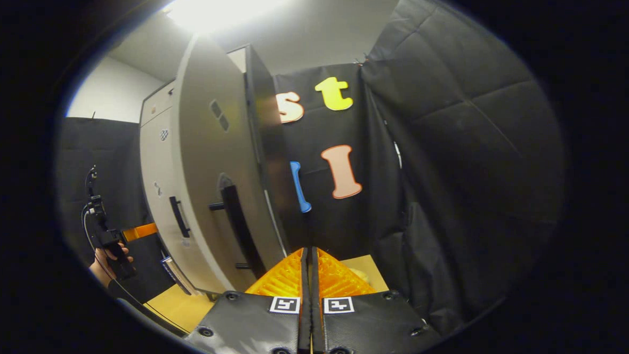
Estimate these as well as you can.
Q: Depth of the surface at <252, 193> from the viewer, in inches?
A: Approx. 12.3 in
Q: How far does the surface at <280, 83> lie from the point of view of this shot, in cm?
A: Approx. 94.5 cm
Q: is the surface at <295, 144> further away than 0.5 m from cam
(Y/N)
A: Y
